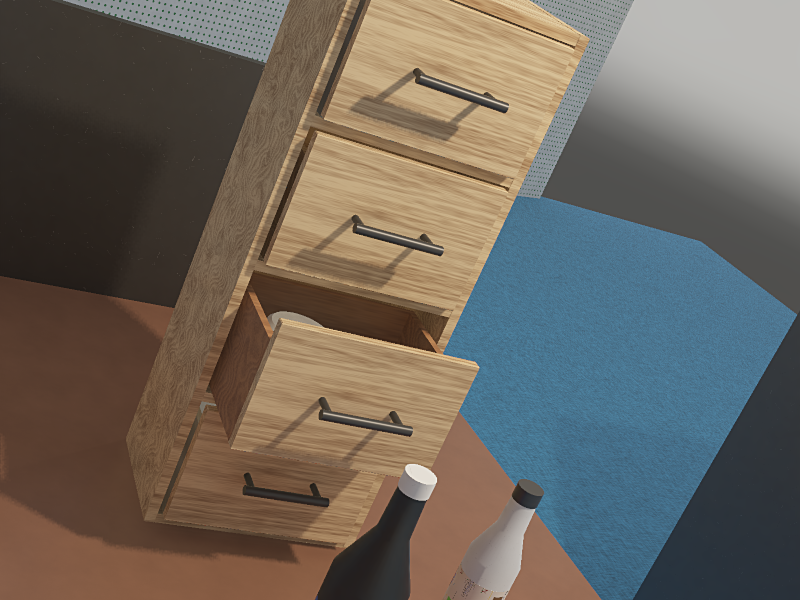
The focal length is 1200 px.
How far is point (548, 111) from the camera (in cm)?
125.9
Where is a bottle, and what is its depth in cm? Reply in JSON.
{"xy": [497, 550], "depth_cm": 126.9}
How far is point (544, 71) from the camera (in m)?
1.222
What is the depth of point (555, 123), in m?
6.303
